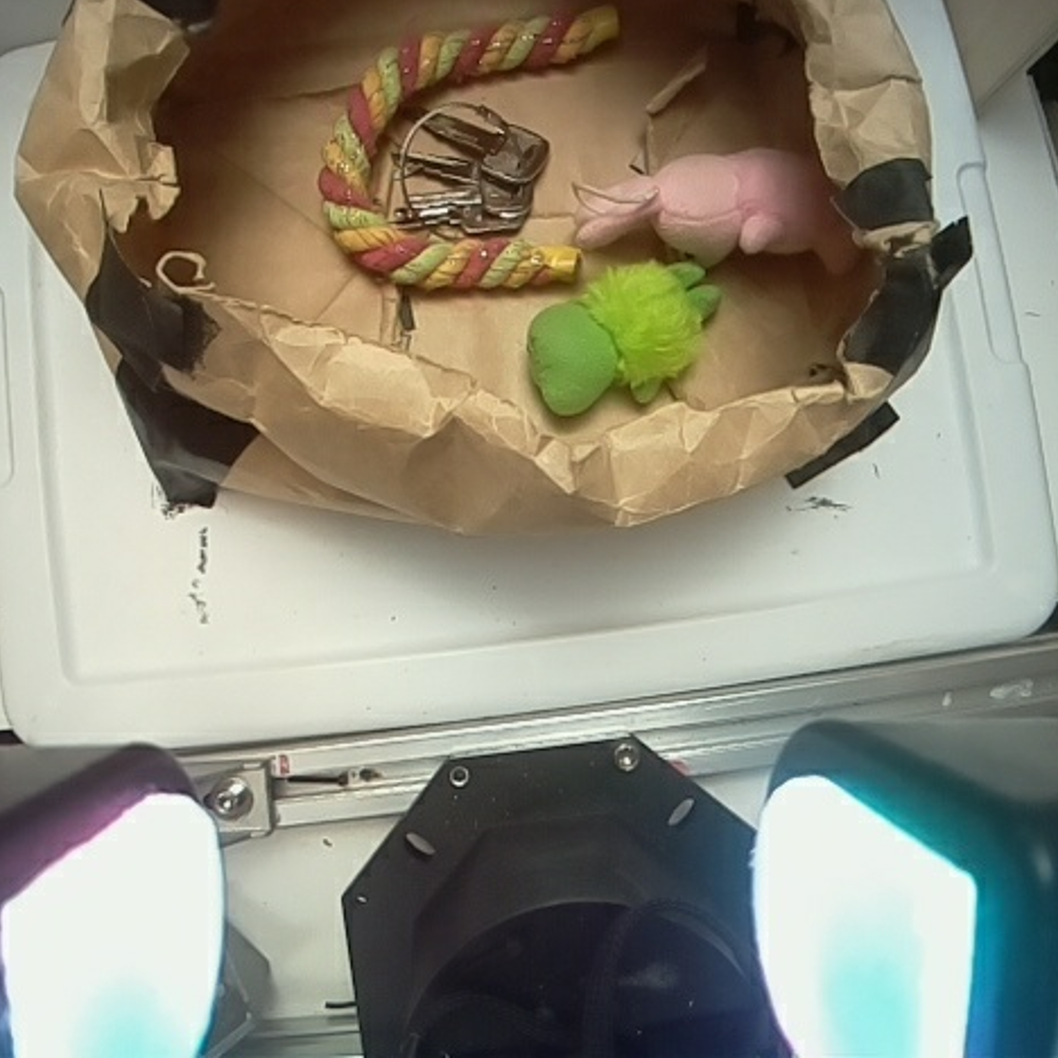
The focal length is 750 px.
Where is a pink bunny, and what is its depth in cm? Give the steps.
Position in the image: (735, 200)
Endpoints: (716, 264), (725, 153)
Size in pixels = √((725 - 716)² + (264 - 153)²) = 111 px
Physical size ≈ 3.7 cm
Depth = focal length × physical size / size in pixels = 750 × 3.7 / 111 = 25.0 cm
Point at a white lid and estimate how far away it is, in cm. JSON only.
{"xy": [521, 609], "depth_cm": 30.1}
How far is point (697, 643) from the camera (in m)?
0.298
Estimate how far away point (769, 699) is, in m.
0.296
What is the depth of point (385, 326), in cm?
29.4
